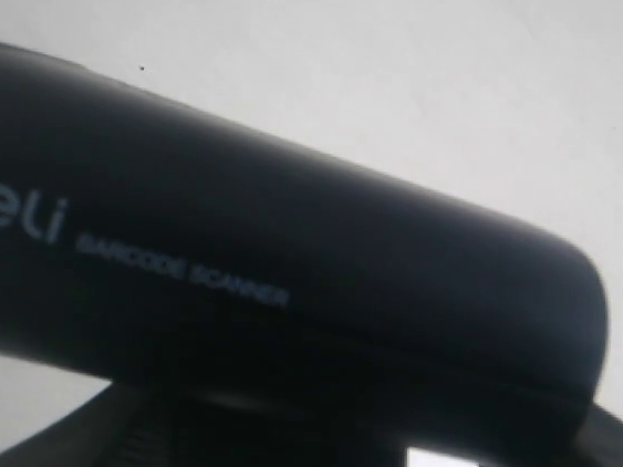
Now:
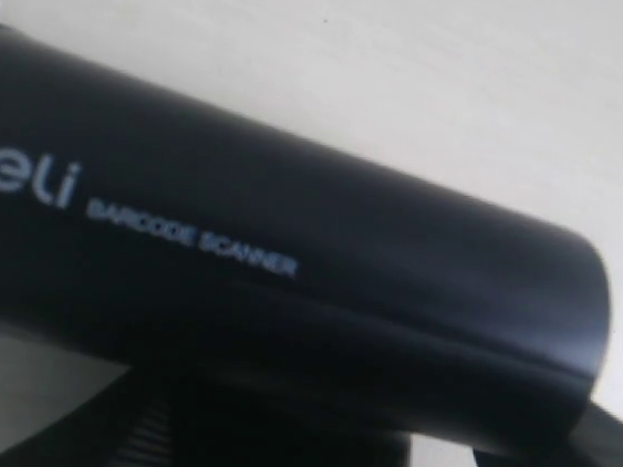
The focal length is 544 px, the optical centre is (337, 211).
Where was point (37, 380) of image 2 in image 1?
out of view
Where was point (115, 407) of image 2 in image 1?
on the gripper
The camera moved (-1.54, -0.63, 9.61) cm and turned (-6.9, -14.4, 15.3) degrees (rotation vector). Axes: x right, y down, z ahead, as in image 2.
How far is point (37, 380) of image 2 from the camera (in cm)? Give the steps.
Same point in image 1: out of view, so can't triangulate
Estimated depth ≈ 11.7 cm
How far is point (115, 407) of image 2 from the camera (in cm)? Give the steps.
Same point in image 1: it moves with the camera, so can't triangulate
Estimated depth ≈ 8.2 cm
